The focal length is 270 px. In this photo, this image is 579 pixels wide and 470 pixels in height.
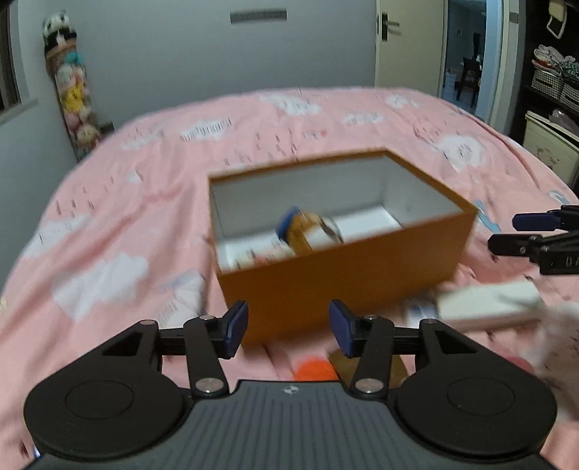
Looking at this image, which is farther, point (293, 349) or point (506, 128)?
point (506, 128)

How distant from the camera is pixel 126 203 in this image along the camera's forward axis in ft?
1.57

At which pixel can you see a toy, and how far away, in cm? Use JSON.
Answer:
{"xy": [307, 231], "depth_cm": 32.0}

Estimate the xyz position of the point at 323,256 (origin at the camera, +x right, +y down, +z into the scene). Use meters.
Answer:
(0.028, 0.018, 0.227)

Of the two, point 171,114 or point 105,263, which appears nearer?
point 105,263

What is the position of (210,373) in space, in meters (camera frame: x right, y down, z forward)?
(-0.021, 0.037, 0.064)

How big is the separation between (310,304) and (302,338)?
0.176 feet

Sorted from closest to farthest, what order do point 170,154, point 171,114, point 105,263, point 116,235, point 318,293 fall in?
point 318,293 < point 105,263 < point 116,235 < point 170,154 < point 171,114

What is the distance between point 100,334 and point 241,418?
26.9cm

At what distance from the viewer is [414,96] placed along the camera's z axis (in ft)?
3.72

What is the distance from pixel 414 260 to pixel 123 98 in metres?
2.29

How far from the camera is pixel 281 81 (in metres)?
1.92

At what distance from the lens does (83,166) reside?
2.241 ft

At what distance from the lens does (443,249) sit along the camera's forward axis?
0.28 metres

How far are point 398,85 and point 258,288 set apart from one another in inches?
98.62

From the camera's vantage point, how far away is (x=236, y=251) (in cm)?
41.5

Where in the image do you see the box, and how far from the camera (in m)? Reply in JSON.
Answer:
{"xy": [344, 274], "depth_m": 0.248}

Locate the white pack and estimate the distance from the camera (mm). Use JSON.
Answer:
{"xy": [489, 302], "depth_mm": 265}

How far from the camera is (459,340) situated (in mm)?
75

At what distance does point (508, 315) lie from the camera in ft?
0.79

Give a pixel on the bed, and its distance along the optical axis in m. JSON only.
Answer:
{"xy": [143, 201], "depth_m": 0.483}
